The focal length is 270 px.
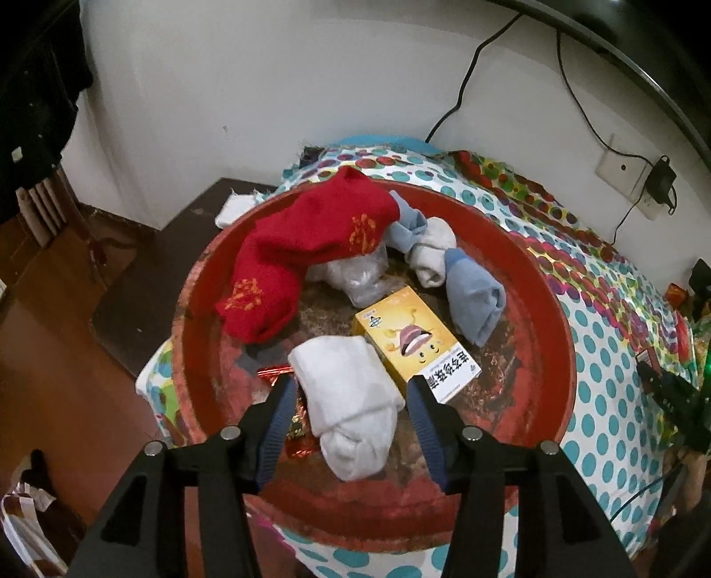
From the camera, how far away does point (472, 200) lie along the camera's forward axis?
32.2 centimetres

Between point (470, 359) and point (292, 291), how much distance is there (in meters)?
0.131

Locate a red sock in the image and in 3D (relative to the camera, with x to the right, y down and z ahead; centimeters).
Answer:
(311, 235), at (-2.5, -4.5, 16.7)

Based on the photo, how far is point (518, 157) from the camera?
32.5 centimetres

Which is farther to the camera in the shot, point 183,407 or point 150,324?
point 150,324

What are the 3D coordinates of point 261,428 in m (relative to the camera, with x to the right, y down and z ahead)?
(-0.028, 0.038, 0.077)

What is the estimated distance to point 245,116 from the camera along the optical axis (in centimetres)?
44.0

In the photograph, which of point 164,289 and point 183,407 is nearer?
point 183,407

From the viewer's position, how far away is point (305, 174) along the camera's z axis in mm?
333

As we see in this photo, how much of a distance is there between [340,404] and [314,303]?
0.112 meters

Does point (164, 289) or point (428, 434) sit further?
point (164, 289)

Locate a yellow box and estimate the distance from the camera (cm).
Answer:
(413,342), 17.7 cm

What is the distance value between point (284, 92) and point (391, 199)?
1.336 feet

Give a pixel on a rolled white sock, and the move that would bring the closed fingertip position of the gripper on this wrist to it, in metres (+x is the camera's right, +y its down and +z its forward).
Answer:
[356, 426], offset (0.003, 0.023, -0.007)

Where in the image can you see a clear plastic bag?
(356,275)

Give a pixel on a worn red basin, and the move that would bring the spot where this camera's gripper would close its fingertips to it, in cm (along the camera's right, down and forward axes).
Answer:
(546, 311), offset (18.5, -3.0, 7.9)

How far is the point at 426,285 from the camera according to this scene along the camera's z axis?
0.230 meters

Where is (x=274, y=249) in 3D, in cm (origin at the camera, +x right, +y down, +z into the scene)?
(-5.1, -3.9, 17.5)

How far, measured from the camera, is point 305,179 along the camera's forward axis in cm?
31.2

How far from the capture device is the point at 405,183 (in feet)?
0.900

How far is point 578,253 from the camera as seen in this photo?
30.9 centimetres

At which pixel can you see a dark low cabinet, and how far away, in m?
[178, 248], 0.447 m

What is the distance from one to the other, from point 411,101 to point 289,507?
49.5 cm
